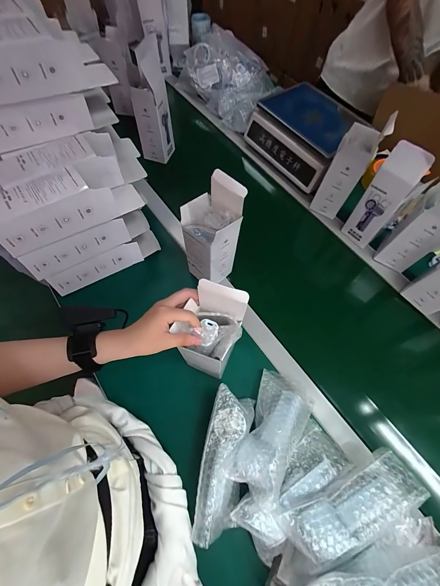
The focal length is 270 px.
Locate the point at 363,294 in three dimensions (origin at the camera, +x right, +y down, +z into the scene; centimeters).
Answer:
(41.9, 0.3, 77.2)

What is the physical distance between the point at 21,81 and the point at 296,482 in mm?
752

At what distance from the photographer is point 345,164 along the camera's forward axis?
0.57 m

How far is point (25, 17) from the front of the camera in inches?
16.12

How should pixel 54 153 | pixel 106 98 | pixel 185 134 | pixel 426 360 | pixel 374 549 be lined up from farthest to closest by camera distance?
pixel 185 134 → pixel 426 360 → pixel 106 98 → pixel 54 153 → pixel 374 549

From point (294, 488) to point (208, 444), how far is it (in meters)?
0.15

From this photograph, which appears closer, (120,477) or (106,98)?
(120,477)

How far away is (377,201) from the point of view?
1.820 ft

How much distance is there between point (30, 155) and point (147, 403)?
499 mm

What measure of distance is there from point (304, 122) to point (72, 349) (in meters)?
0.72

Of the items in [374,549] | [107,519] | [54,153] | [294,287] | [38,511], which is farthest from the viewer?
[294,287]

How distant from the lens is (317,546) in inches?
13.68

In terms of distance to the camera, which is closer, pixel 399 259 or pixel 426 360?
pixel 399 259

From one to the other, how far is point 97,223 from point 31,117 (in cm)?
19.3

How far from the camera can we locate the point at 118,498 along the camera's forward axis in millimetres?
310

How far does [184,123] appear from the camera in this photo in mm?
1059

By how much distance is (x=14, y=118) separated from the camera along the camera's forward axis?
436mm

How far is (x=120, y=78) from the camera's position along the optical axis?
794 mm

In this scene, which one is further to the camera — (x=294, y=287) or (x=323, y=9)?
(x=323, y=9)

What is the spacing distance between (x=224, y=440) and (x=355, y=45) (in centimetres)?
110.8

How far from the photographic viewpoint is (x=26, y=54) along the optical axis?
37.9 centimetres

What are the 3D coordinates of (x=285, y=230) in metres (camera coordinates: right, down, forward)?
(0.208, -0.197, 0.840)

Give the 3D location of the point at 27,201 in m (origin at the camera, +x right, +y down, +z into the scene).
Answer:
(-0.307, -0.147, 0.423)
